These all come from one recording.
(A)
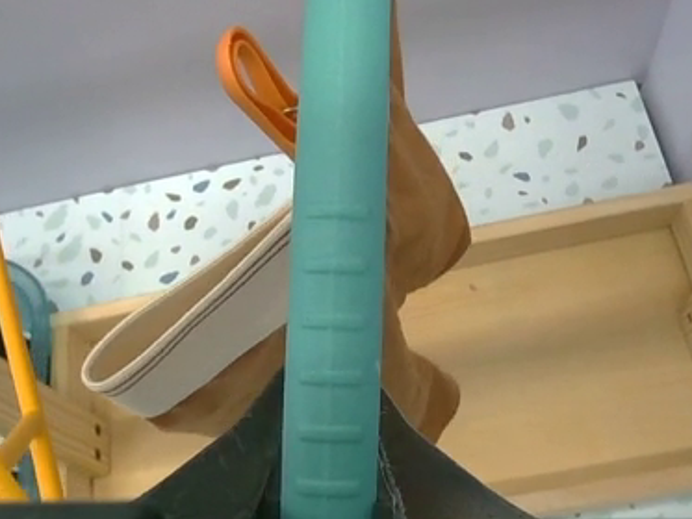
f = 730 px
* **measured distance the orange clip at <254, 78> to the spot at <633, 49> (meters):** 0.612
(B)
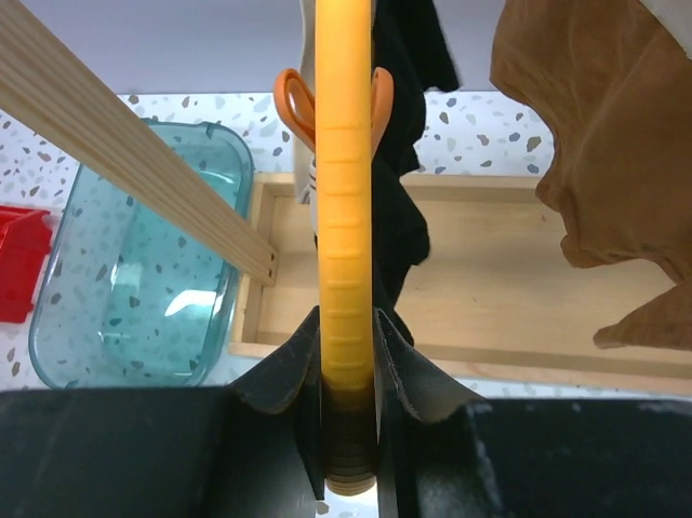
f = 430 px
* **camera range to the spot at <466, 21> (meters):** 0.483
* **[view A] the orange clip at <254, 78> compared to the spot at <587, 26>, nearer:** orange clip at <254, 78>
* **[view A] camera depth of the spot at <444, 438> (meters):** 0.597
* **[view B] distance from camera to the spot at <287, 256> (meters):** 0.579
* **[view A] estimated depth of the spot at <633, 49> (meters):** 0.683
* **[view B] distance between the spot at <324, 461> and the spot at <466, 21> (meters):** 0.518
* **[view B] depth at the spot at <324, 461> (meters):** 0.105
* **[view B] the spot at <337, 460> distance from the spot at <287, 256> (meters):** 0.487
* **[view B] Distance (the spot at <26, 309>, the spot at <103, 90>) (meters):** 0.528
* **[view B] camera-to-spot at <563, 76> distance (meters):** 0.302
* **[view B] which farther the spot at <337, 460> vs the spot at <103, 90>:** spot at <103, 90>
